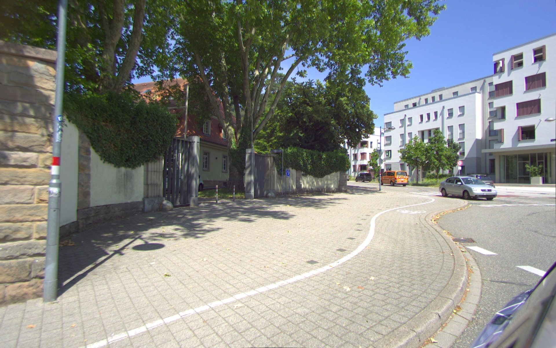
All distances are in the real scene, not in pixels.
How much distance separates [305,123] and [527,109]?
2819 cm

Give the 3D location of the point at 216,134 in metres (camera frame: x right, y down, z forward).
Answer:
(-6.64, -3.93, 33.04)

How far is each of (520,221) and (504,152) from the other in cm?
3475

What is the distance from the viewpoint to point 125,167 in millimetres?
9110

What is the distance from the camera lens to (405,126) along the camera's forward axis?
56.5 m

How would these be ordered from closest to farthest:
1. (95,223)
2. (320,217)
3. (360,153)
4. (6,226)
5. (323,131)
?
(6,226), (95,223), (320,217), (323,131), (360,153)

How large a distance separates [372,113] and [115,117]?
82.7ft

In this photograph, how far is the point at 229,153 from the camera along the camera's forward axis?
70.7 ft

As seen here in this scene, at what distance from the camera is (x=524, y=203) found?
14.9m

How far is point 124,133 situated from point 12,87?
19.0 feet

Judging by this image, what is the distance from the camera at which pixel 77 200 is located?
6.73 metres

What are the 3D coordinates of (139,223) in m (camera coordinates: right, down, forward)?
(-3.77, 1.42, 8.02)

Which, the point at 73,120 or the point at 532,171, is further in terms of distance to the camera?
the point at 532,171

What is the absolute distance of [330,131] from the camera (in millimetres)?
26776

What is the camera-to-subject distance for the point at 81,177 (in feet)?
22.7

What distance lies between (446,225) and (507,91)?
38462 millimetres

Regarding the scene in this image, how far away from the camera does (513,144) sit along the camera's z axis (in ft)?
116

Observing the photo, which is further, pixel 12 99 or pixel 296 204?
pixel 296 204

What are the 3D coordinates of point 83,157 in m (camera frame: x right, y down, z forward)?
(-4.65, -0.31, 7.01)

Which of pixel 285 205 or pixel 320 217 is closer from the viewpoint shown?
pixel 320 217

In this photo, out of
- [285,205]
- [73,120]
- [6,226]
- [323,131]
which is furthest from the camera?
[323,131]

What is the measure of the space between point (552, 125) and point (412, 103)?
85.9 feet

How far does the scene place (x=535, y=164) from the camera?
32506 millimetres
